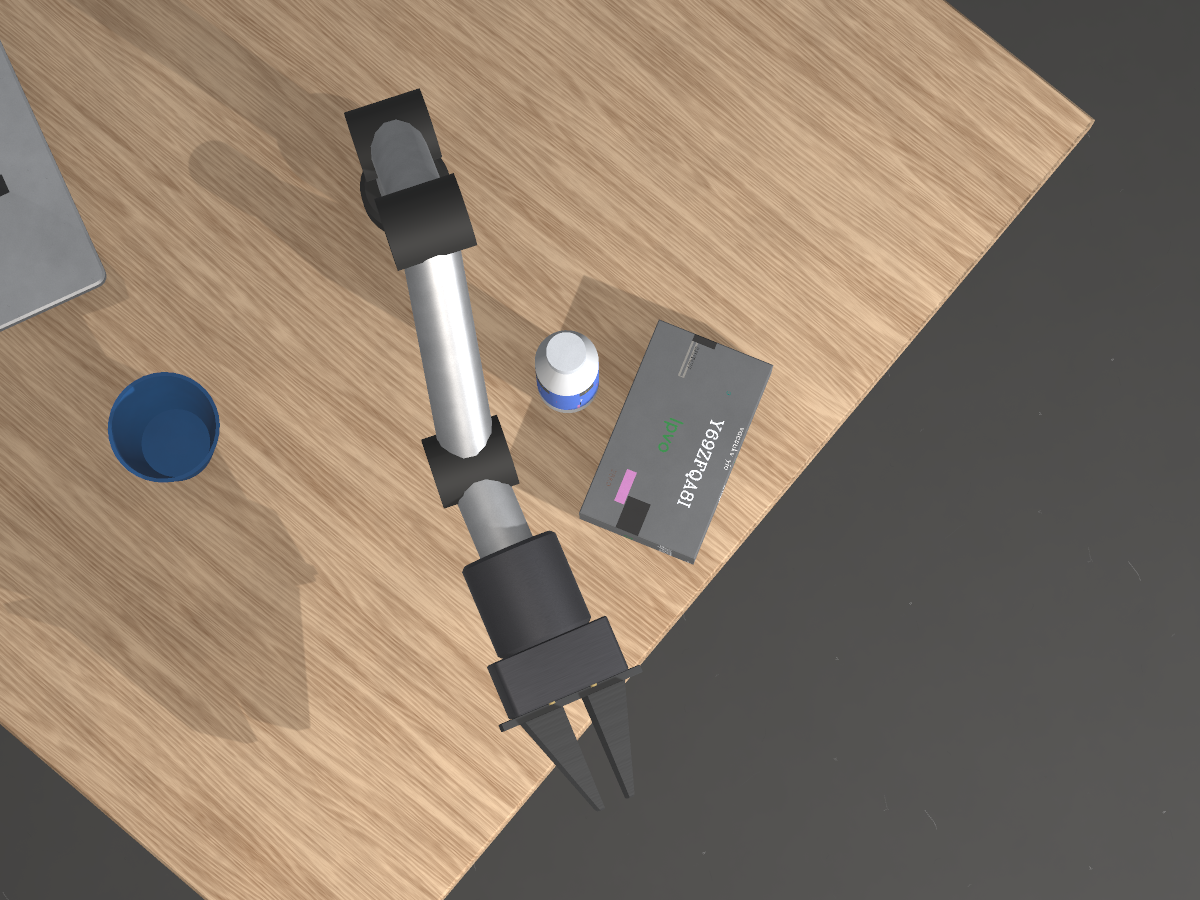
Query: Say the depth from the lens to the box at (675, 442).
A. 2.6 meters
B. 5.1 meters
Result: A. 2.6 meters
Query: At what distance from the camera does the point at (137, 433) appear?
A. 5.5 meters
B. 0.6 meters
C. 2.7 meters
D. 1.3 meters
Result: C. 2.7 meters
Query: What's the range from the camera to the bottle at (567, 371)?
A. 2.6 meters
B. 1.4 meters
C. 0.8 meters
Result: A. 2.6 meters
